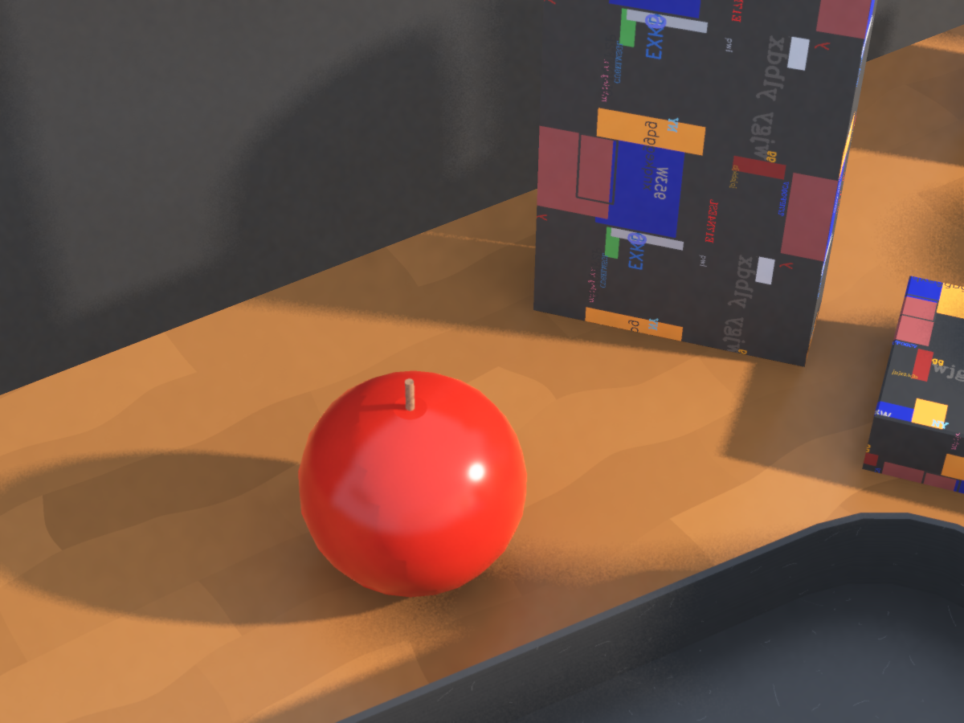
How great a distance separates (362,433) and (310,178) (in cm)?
35.9

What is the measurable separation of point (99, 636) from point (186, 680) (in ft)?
0.105

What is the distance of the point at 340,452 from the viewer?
0.480 metres

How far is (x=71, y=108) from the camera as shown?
0.721 m

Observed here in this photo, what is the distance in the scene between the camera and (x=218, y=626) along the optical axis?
1.654ft

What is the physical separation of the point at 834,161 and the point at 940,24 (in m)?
0.539

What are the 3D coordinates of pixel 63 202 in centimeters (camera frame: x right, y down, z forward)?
(-18.5, -7.0, 74.7)

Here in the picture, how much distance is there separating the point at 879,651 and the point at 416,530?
141 millimetres

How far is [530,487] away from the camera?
1.792 ft

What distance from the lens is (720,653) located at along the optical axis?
1.621 ft

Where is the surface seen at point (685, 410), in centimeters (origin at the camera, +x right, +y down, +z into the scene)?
(6.9, 1.6, 57.3)

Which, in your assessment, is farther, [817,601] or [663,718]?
[817,601]

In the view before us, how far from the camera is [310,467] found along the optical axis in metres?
0.488

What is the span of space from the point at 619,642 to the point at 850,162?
277 mm

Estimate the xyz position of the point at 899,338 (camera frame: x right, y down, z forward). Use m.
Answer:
(0.138, -0.008, 0.561)

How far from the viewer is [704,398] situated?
0.577 metres

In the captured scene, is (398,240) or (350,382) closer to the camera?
(350,382)

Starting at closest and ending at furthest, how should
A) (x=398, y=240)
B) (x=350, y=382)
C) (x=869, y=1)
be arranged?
1. (x=869, y=1)
2. (x=350, y=382)
3. (x=398, y=240)

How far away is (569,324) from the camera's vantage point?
604 mm

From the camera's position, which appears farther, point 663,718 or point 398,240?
point 398,240

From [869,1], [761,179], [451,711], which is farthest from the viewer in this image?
[761,179]

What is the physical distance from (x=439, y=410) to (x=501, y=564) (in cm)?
6.5

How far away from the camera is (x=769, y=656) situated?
0.493 meters
